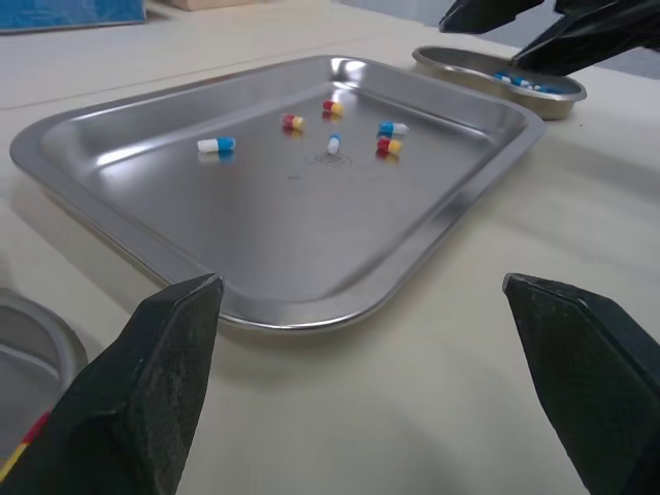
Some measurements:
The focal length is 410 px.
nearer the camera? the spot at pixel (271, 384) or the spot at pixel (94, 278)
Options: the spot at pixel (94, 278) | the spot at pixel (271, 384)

the spot at pixel (271, 384)

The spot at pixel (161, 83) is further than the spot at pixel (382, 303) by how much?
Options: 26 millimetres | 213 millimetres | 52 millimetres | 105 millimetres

213 millimetres

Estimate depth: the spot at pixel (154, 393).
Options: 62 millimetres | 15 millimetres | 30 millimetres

62 millimetres

